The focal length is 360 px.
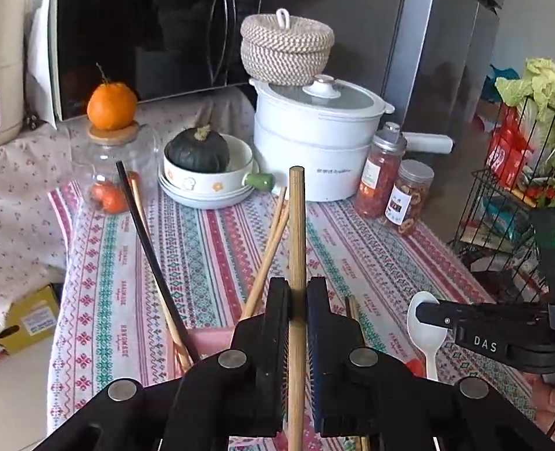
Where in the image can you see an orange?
(112, 107)

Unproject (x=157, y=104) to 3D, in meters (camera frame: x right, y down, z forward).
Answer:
(-0.255, -0.249, 0.688)

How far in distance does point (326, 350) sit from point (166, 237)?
0.463 m

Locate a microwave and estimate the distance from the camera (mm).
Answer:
(153, 38), 564 mm

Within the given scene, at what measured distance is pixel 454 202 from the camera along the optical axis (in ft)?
4.489

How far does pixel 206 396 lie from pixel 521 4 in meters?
3.360

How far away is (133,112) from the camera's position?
1.627 ft

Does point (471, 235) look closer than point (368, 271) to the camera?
No

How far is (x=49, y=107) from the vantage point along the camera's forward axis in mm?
526

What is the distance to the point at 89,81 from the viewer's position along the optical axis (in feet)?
1.694

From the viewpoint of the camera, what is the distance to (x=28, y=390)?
53.7 cm

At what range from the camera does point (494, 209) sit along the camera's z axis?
1.999 feet

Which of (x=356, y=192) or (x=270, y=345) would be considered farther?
(x=356, y=192)

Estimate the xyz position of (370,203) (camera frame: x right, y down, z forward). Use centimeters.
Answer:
(16.0, -3.8, 60.1)

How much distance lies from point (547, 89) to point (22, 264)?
101.3 centimetres

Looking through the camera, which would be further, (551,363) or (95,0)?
(95,0)

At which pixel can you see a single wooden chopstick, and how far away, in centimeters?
[296,224], 13.9 centimeters

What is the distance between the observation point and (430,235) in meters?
0.595

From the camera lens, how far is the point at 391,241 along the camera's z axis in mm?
571

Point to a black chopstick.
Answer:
[153,258]

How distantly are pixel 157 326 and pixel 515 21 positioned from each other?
3267 millimetres
